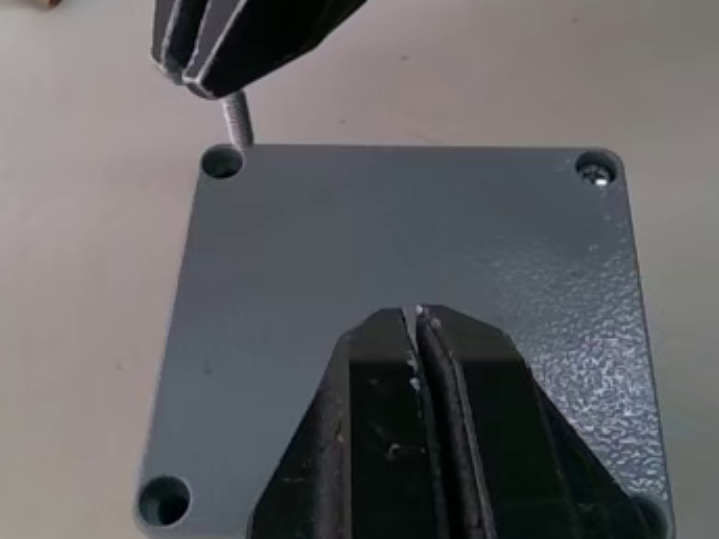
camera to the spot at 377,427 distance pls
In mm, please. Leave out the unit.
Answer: 70
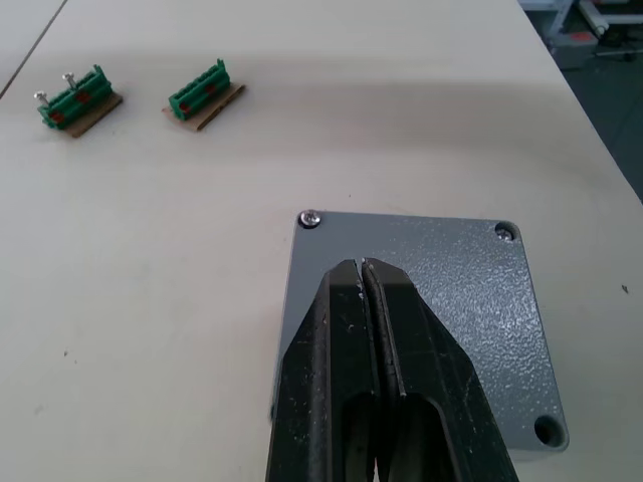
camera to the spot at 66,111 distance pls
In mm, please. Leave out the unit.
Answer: 238
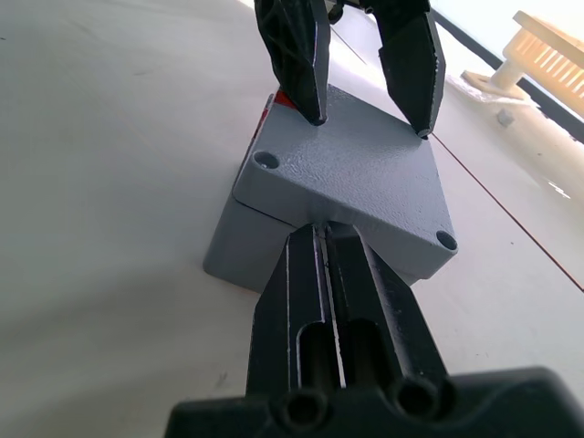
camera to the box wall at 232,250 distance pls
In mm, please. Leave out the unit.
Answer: 117
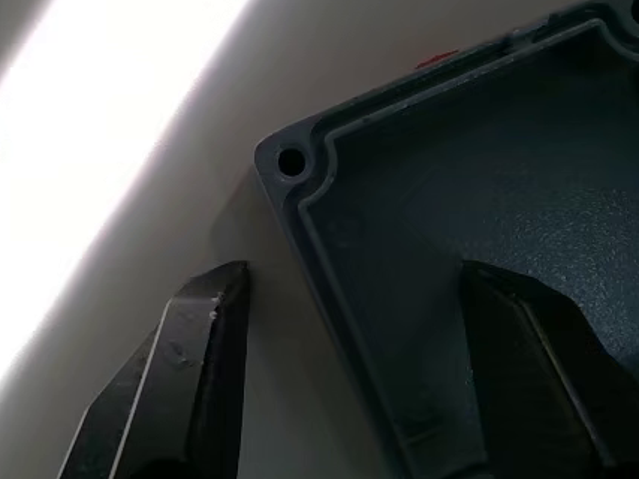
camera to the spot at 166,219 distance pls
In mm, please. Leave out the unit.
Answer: 112
